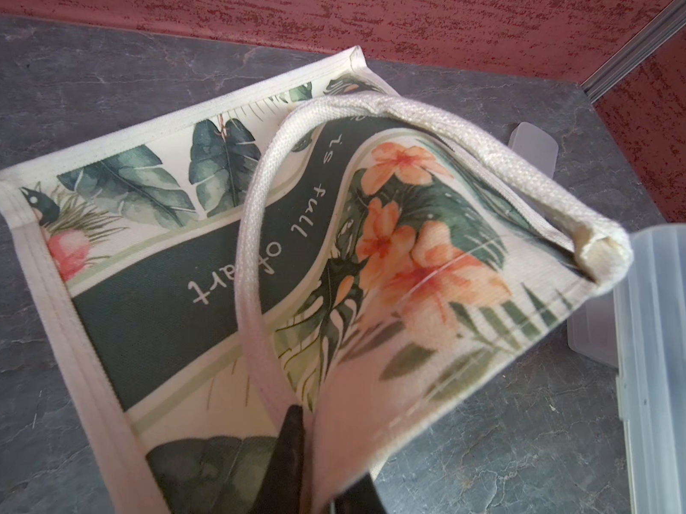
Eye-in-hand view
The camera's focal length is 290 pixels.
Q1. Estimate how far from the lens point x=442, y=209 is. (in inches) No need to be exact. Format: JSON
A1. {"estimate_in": 4}

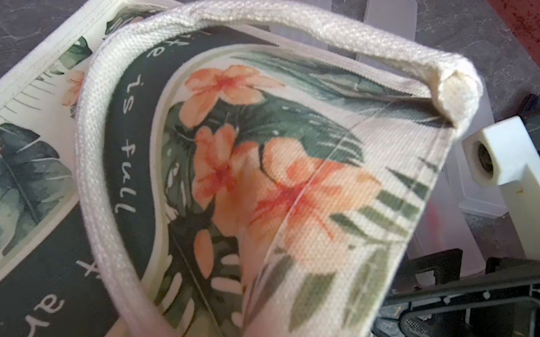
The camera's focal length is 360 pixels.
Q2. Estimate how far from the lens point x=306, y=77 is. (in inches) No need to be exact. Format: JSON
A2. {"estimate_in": 5}

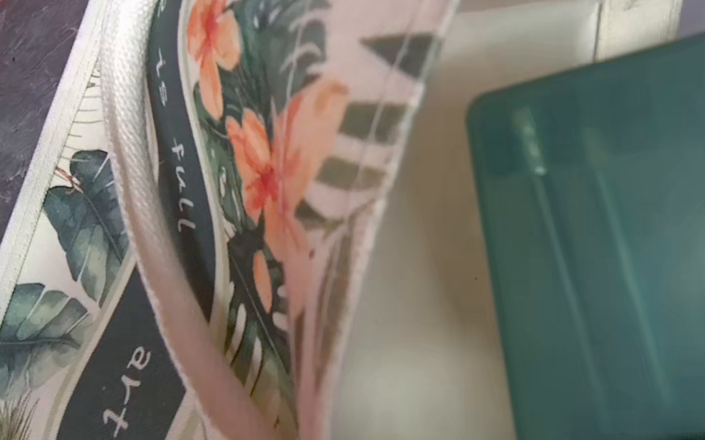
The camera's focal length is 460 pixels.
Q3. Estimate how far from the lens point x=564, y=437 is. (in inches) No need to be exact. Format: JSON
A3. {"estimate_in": 5}

